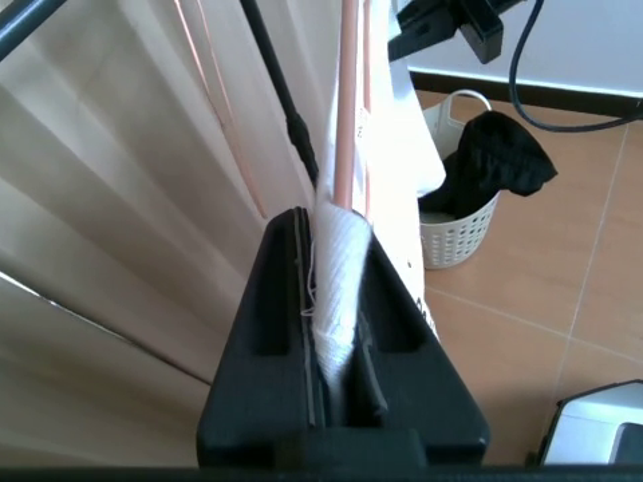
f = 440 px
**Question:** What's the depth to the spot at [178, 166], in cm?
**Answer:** 84.7 centimetres.

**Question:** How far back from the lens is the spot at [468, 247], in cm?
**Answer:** 128.8 centimetres.

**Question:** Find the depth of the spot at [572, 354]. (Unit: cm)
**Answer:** 118.7 centimetres.

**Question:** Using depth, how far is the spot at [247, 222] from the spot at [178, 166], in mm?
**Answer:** 274 millimetres.

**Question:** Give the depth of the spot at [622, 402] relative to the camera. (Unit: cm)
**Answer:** 89.6 centimetres.

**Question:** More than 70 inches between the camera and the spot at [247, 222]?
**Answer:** No.

